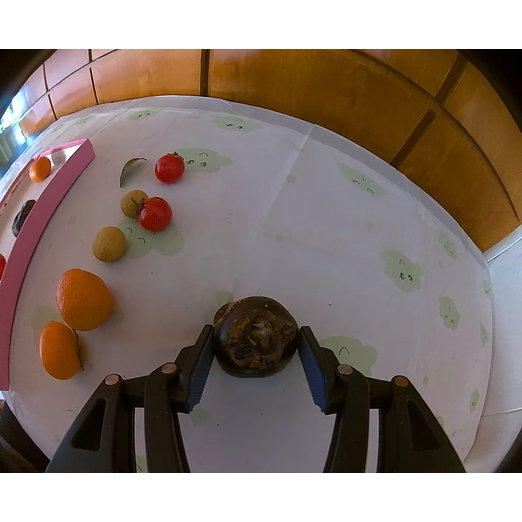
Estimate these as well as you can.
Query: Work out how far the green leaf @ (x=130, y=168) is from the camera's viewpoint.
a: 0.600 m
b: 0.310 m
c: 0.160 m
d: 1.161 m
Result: c
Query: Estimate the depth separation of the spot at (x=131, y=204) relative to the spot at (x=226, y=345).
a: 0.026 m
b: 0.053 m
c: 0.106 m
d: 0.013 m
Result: a
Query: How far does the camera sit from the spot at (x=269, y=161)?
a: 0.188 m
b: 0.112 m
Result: a
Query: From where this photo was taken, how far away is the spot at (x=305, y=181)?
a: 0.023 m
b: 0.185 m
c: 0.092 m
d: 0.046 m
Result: b
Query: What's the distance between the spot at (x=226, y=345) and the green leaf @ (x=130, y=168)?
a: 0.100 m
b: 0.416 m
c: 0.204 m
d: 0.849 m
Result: c
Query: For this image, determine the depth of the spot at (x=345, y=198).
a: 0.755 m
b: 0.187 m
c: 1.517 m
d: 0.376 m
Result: b
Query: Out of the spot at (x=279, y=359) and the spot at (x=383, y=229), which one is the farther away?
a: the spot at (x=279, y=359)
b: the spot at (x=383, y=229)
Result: b
